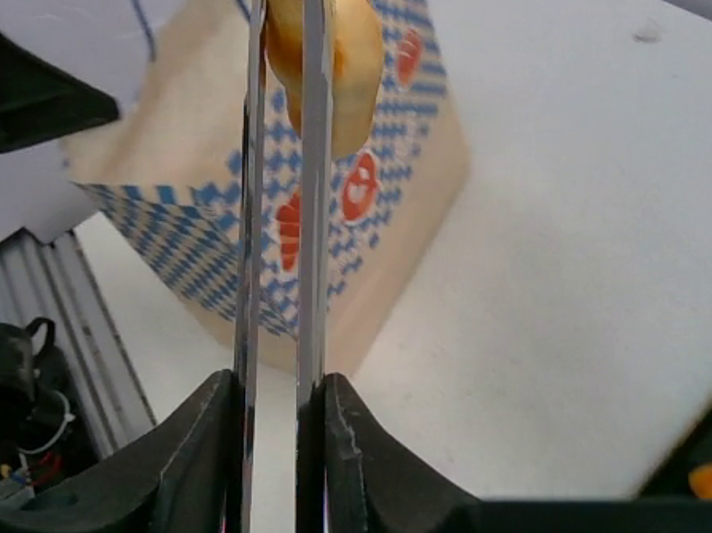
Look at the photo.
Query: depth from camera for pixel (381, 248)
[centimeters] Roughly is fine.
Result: It's roughly 51 centimeters from the lens.
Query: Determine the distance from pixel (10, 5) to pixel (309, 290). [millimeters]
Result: Around 663 millimeters, point to point.
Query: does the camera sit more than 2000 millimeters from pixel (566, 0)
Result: no
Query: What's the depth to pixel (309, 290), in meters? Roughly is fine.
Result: About 0.14 meters.
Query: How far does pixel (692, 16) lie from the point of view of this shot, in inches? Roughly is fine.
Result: 28 inches.
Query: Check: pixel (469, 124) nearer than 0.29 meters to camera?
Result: no
